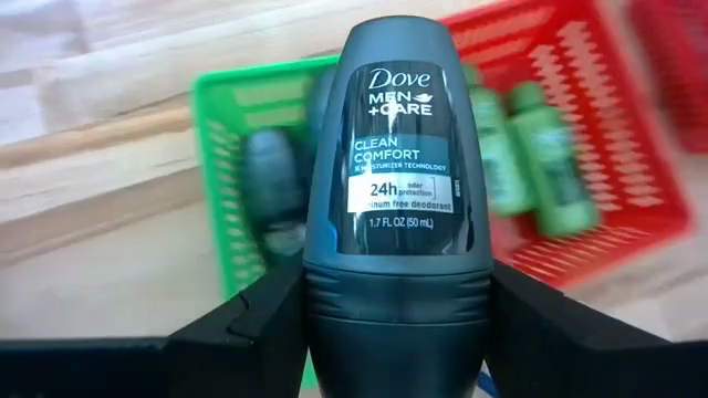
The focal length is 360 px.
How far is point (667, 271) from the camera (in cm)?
24.9
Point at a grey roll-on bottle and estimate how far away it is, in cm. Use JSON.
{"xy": [399, 250], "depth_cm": 7.7}
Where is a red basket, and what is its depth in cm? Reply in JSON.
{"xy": [539, 40], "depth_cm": 23.0}
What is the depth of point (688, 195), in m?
0.26
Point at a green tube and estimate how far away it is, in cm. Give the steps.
Pixel: (566, 209)
Endpoints: (532, 81), (572, 233)
Apparent span = sqrt((572 - 532)^2 + (233 - 81)^2) = 157 px
Real span ≈ 9.9 cm
Depth = focal length * real span / apparent span = 360 * 9.9 / 157 = 22.7 cm
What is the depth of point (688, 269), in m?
0.25
